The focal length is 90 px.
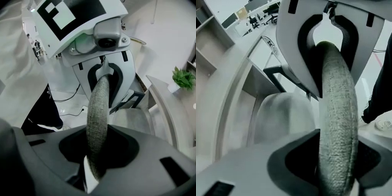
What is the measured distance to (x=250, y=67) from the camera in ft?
1.66

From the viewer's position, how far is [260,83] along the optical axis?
0.70 m

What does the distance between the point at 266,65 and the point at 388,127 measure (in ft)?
3.53

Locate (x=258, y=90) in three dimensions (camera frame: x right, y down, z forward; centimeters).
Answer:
(-29.6, -5.5, 80.0)

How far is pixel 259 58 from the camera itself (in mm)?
560

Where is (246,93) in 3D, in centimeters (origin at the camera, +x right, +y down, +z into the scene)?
(-43.7, -3.0, 88.2)

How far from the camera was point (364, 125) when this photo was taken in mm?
633

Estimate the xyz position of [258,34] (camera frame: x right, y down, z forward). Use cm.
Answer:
(-26.2, -39.0, 53.6)

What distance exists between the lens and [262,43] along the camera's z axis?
573mm

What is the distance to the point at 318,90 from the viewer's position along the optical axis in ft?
0.37

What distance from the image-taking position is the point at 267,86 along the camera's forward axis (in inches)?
27.90

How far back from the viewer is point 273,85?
672mm

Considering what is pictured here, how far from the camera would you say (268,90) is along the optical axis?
0.76 metres
